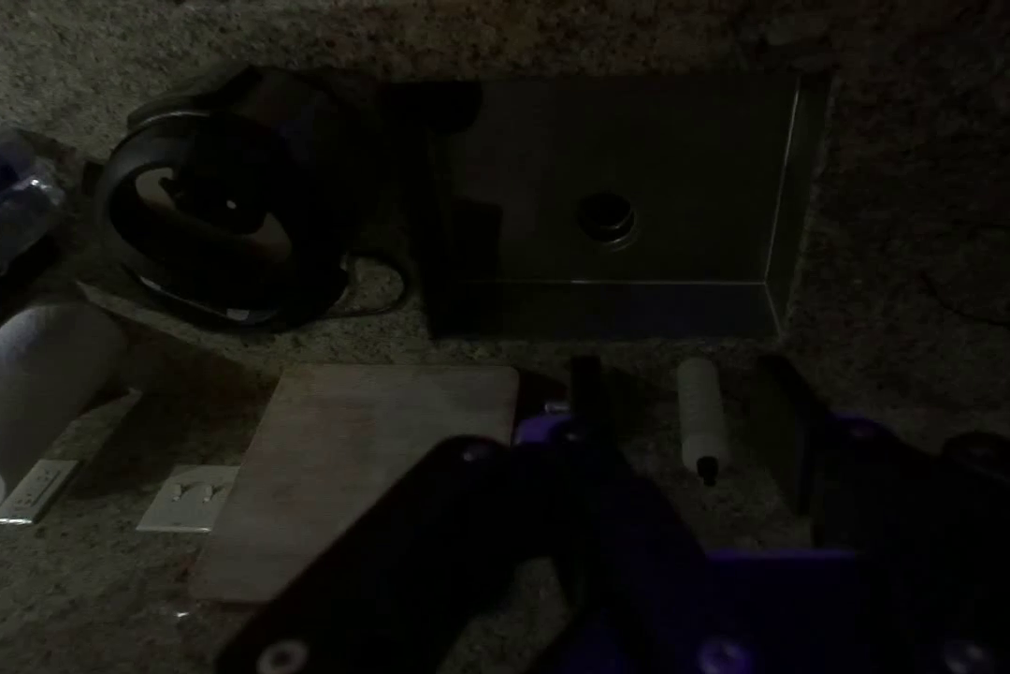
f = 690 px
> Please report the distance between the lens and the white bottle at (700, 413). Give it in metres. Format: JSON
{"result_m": 0.944}
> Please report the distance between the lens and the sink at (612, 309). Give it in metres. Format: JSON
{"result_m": 1.086}
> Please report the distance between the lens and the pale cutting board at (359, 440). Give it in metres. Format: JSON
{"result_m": 0.995}
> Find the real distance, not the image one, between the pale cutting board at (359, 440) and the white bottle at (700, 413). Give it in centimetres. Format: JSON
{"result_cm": 48.9}
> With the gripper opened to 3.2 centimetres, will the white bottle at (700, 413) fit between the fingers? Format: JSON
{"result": false}
